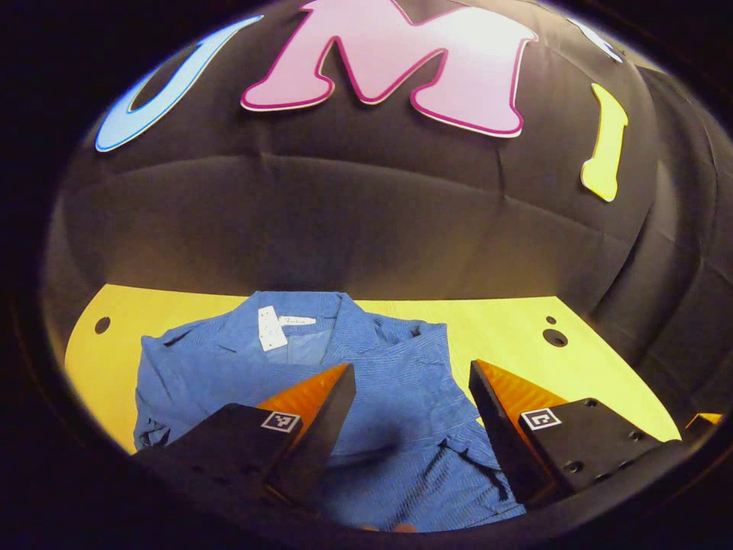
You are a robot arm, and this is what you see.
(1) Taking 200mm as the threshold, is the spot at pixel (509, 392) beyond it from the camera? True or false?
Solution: false
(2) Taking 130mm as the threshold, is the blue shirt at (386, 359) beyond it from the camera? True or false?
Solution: true
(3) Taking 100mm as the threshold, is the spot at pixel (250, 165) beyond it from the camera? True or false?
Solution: true
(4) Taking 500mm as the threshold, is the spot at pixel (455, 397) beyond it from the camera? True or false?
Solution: false
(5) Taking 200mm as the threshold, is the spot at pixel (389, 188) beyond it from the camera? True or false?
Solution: true
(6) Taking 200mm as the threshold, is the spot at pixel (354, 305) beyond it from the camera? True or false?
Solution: true
